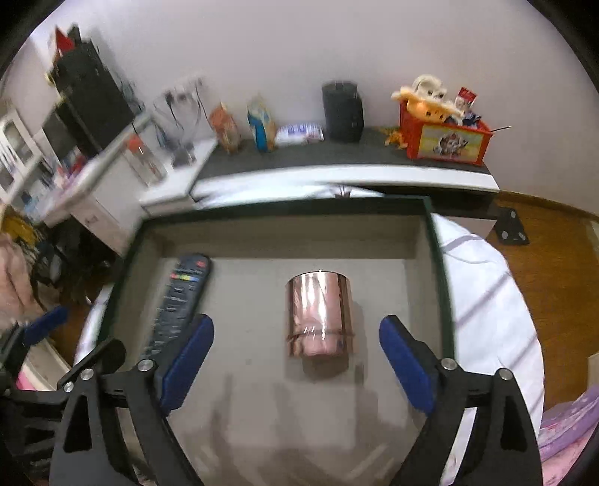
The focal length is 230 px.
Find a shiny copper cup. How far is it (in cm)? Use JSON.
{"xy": [319, 313], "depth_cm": 13.0}
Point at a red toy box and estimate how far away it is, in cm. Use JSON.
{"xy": [444, 138], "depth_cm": 58.3}
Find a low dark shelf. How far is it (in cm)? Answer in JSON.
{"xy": [337, 153], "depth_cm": 76.8}
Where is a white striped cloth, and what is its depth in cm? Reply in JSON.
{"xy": [486, 284], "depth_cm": 15.0}
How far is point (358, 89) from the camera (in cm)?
69.9
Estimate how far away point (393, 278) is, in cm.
17.7
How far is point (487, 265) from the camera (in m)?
0.159
